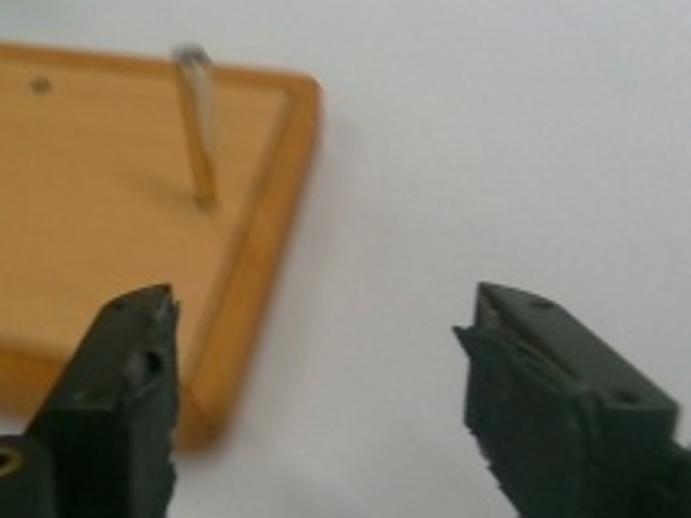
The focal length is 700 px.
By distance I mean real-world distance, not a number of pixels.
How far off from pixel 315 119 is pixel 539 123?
7.7 cm

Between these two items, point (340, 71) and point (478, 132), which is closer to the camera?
point (478, 132)

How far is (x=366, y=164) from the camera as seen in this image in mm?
222

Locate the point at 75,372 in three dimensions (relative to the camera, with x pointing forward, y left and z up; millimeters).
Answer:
(74, 30, -13)

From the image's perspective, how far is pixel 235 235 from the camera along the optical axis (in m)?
0.172

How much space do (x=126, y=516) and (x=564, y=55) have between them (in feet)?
0.788

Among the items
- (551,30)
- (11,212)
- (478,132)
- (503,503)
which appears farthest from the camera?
(551,30)

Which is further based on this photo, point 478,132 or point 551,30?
point 551,30

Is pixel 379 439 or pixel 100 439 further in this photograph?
pixel 379 439

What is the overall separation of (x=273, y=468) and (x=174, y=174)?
8.3cm

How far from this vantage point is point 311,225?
0.671 feet

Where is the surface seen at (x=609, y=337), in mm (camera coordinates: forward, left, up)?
(182, -65, -20)

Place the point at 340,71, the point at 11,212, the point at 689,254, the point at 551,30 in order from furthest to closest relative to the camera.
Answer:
the point at 551,30, the point at 340,71, the point at 689,254, the point at 11,212

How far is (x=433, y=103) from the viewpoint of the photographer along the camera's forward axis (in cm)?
24.3

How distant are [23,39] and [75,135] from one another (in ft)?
0.321

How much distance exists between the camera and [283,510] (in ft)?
0.484

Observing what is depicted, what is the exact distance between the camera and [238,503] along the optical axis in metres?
0.148

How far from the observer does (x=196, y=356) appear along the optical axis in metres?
0.148

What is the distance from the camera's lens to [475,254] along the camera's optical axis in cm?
19.9

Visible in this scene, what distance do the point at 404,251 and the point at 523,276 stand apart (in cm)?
3.2

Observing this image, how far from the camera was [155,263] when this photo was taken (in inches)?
6.47

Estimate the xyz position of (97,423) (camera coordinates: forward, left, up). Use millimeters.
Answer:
(67, 25, -17)

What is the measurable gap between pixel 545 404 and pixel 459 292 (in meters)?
0.109
